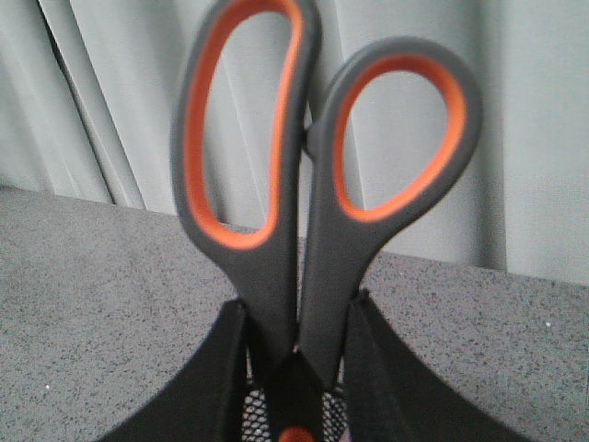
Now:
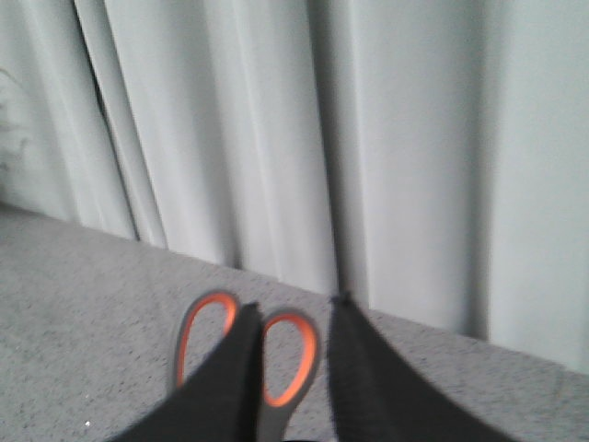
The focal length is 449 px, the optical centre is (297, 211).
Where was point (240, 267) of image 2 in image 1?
[225, 222]
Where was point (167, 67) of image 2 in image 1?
out of view
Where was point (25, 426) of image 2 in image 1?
out of view
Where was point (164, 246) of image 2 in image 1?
[141, 206]
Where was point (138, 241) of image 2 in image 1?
[113, 205]
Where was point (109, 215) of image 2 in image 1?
[81, 179]
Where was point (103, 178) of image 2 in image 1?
[70, 136]
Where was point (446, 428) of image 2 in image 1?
on the gripper
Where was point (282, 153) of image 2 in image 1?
[258, 74]
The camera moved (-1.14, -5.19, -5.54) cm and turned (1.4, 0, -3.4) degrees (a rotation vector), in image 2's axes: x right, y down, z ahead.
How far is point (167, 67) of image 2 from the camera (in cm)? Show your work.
Match in image 1: out of view, so can't triangulate
Depth by eye ≈ 50.0 cm
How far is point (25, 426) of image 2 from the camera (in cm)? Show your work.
Match in image 1: out of view, so can't triangulate
Depth by eye ≈ 36.4 cm
